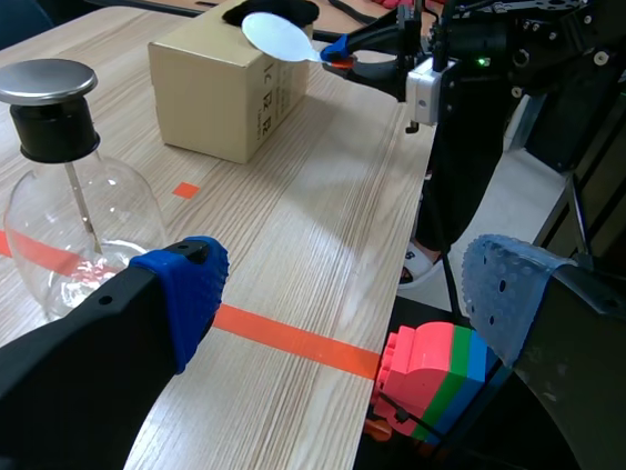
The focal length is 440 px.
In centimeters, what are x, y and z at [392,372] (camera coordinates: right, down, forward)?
(4.6, 8.0, 25.4)

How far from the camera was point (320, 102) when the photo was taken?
551 millimetres

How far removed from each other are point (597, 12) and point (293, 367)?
0.346 metres

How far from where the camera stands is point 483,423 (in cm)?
23.5

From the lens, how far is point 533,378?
0.325 feet

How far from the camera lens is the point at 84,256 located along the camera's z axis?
25.8 centimetres

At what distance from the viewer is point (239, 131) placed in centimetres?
41.4

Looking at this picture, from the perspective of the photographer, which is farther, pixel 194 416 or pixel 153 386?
pixel 194 416

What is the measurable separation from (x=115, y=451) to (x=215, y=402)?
0.186m

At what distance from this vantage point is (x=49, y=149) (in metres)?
0.227

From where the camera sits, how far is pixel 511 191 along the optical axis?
1797mm

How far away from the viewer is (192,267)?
0.107 m

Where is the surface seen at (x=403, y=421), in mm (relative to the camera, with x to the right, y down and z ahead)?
(57, 117, 272)

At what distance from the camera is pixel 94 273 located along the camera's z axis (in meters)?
0.267

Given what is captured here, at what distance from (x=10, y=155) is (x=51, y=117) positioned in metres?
0.268

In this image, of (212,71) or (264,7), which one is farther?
(264,7)

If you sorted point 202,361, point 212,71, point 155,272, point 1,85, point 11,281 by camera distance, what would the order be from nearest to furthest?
point 155,272, point 1,85, point 202,361, point 11,281, point 212,71

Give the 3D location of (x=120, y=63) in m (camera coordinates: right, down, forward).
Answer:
(-0.263, -0.234, 0.592)

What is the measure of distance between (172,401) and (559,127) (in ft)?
6.791

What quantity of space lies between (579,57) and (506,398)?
0.294 m

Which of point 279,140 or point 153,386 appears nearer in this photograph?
point 153,386

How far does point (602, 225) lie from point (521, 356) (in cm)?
7.5

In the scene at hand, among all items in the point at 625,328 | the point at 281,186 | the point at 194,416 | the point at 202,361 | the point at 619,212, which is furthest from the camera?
the point at 281,186
